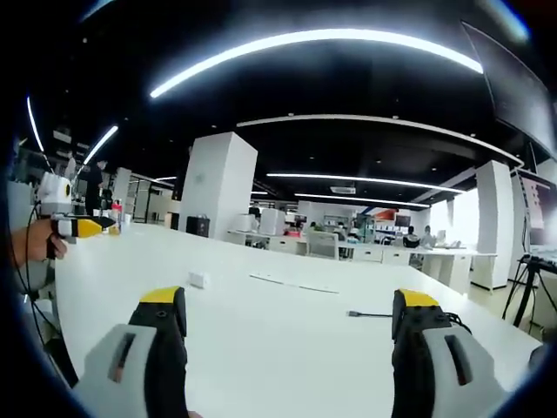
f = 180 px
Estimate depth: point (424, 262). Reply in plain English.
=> Maybe 2.56 m.
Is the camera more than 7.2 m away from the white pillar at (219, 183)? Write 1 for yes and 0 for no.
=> 0
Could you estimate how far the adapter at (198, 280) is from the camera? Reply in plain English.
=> 0.40 m or so.
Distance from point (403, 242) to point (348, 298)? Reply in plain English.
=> Just about 3.06 m.
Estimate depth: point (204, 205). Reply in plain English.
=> That's 3.12 m.
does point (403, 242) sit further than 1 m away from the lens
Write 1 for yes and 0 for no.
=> 1
